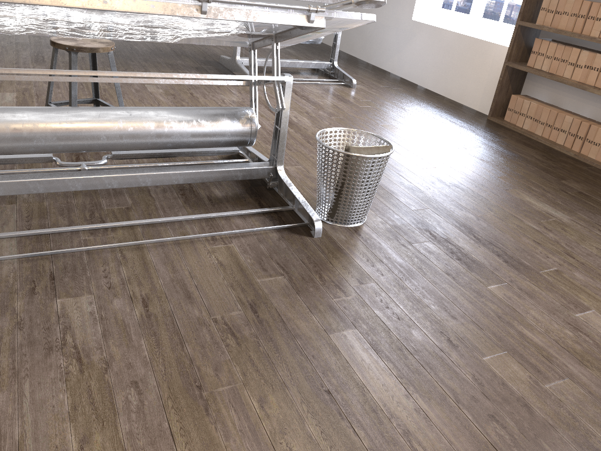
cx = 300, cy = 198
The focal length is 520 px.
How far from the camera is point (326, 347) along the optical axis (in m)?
1.61

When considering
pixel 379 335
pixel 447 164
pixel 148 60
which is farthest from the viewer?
pixel 148 60

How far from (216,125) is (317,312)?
109 centimetres

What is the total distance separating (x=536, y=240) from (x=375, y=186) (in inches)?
34.0

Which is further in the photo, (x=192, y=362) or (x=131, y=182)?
(x=131, y=182)

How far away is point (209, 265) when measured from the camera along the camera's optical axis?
1.94m

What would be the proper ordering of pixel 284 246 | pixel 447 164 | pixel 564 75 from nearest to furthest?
pixel 284 246 < pixel 447 164 < pixel 564 75

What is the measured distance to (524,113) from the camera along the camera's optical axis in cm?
429

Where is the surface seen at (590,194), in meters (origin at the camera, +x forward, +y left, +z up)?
(3.18, -1.78, 0.02)

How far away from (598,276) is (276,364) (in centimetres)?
156

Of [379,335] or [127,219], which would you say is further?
[127,219]

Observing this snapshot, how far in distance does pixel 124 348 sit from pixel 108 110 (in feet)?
3.81

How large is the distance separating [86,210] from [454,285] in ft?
5.03

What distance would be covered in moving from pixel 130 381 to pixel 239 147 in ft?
5.83

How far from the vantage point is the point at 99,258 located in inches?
73.9

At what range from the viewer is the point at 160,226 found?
7.02 ft

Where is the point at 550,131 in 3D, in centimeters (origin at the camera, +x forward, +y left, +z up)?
(410, -197, 52)

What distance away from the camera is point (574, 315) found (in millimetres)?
1972

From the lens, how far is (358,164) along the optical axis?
2.18 meters

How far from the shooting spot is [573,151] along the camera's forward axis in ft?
12.8

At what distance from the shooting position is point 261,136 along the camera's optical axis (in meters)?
3.31

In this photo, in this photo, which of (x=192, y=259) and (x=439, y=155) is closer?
(x=192, y=259)

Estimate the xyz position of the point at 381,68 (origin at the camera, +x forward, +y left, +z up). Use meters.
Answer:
(6.02, -0.93, 1.50)
